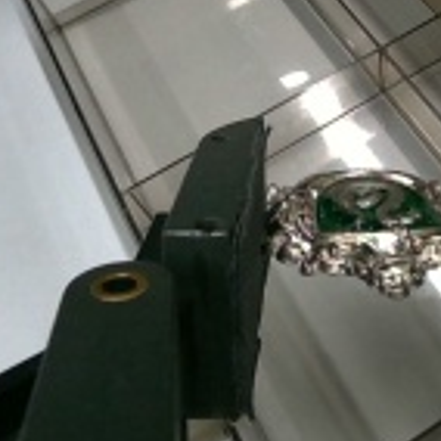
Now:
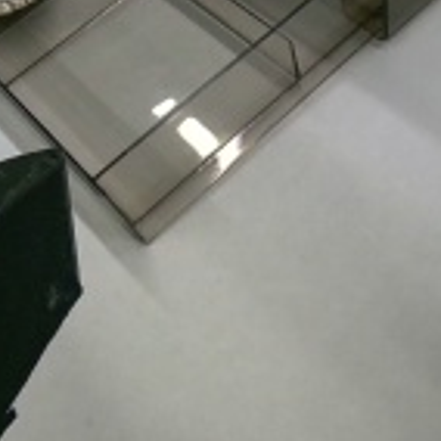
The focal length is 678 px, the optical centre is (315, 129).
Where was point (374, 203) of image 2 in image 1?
out of view
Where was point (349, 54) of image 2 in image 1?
out of view
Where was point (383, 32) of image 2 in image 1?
out of view
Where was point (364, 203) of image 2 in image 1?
out of view
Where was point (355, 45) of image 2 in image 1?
out of view
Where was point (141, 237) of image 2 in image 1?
out of view
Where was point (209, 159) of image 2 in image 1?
out of view
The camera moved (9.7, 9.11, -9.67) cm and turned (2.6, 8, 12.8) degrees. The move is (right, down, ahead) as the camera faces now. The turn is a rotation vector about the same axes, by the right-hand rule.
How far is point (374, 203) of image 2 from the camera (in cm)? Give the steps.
In image 1: out of view, so can't triangulate
Depth by eye ≈ 18.1 cm
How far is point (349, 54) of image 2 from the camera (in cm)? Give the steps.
In image 1: out of view, so can't triangulate
Depth by eye ≈ 21.0 cm
